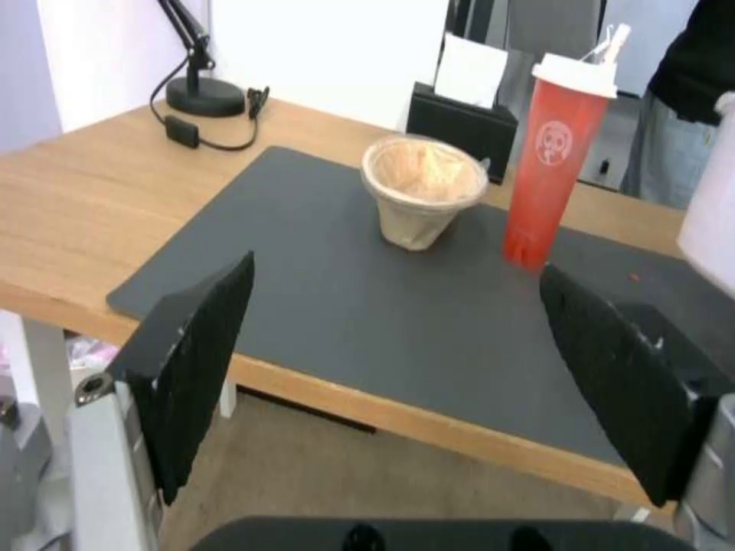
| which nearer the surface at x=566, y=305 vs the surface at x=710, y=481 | surface at x=710, y=481 |
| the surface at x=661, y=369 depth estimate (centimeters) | 8.0 |
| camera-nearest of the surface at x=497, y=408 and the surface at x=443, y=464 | surface at x=497, y=408 |
